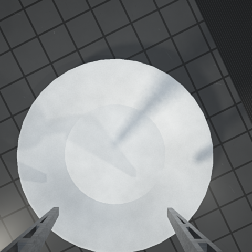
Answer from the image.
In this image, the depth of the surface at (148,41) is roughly 6.9 inches.
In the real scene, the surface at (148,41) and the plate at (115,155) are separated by 5.2 inches, point to point.
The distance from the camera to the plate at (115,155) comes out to 6.9 inches.
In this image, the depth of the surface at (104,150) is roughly 6.8 inches.
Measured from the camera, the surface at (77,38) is 6.7 inches away.
